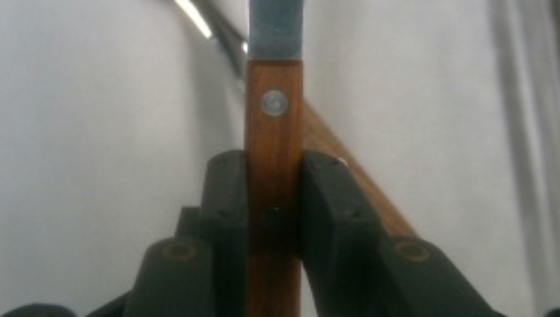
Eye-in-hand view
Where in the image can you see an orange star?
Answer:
I can't tell, because I don't see any orange star.
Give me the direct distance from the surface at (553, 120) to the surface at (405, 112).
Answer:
roughly 5.8 cm
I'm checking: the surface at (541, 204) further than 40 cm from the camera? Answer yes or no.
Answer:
no
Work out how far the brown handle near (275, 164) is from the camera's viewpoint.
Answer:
roughly 8.4 cm
